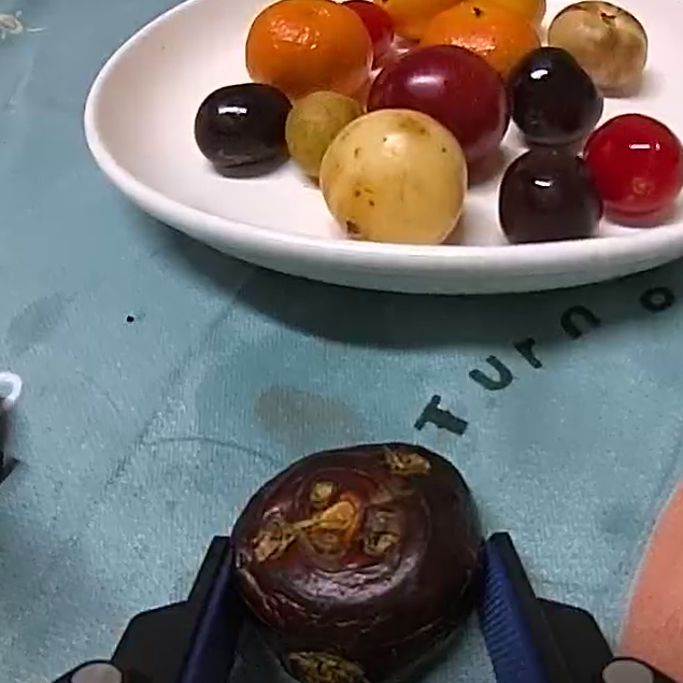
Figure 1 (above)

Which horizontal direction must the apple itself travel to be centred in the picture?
left
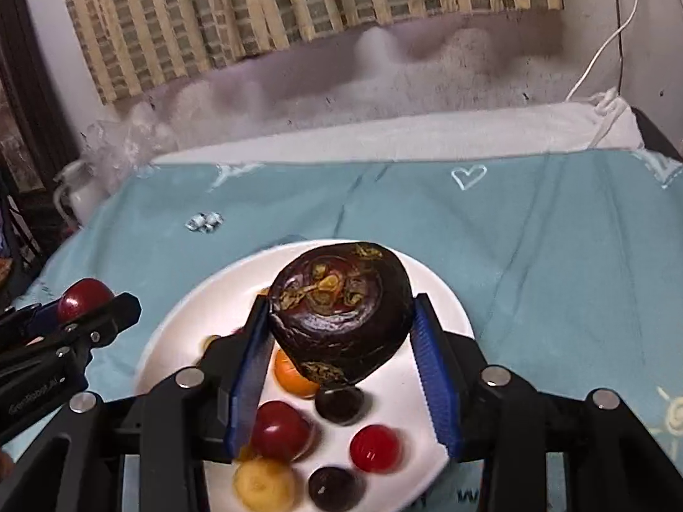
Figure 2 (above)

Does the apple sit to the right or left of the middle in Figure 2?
left
